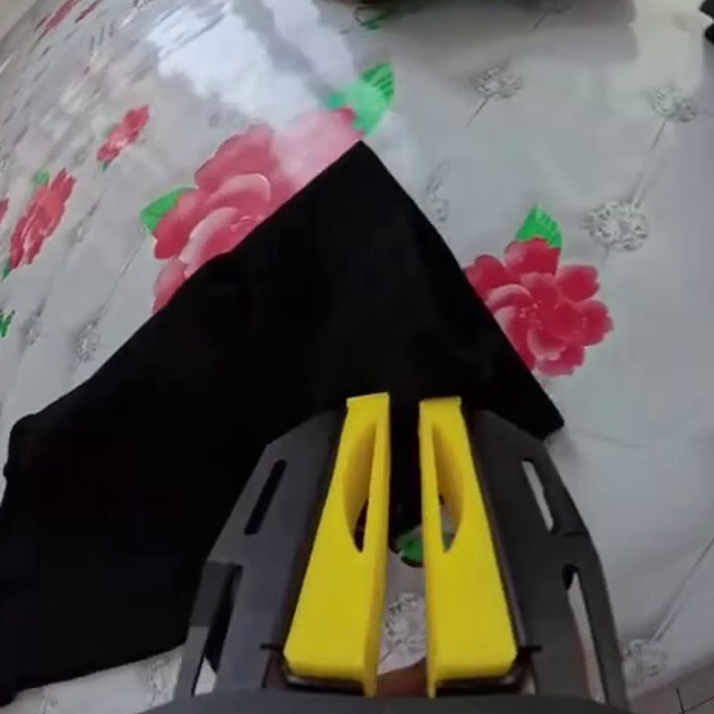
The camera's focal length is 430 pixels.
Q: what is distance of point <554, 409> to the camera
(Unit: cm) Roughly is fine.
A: It's 19 cm away.
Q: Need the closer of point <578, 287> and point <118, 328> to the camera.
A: The closer one is point <578, 287>.
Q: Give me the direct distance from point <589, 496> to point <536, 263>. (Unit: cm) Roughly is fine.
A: Just about 12 cm.
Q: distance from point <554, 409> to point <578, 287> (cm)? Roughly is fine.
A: About 7 cm apart.
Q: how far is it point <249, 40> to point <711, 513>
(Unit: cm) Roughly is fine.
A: Straight line: 54 cm.
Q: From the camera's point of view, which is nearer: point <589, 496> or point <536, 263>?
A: Point <589, 496> is the nearer one.
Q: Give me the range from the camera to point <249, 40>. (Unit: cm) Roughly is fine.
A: Close to 38 cm.
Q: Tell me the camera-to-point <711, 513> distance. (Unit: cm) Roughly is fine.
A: 15 cm, roughly.
